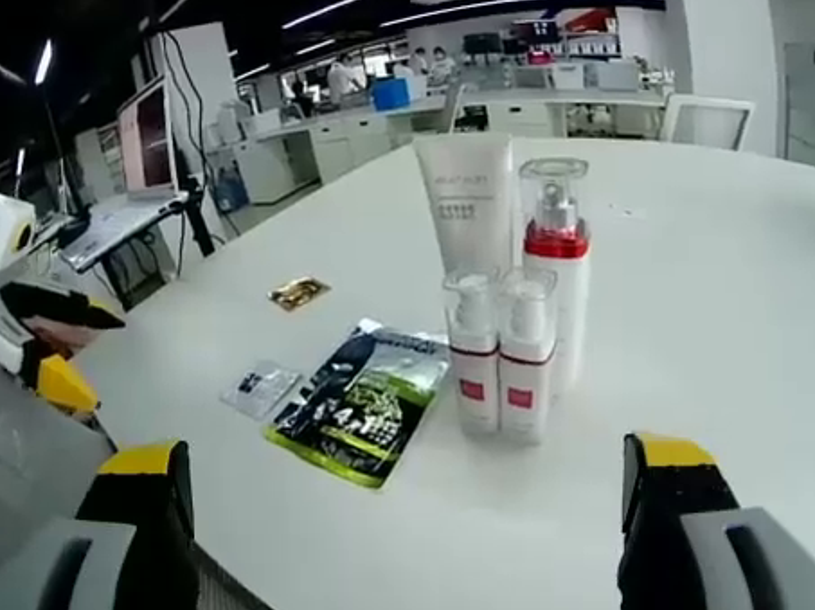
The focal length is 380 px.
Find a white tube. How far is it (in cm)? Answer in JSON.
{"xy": [468, 175], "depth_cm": 21.3}
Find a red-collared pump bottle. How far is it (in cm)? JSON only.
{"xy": [556, 247], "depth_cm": 19.9}
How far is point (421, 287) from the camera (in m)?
0.437
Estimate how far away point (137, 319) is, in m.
0.515
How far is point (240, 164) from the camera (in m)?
3.647
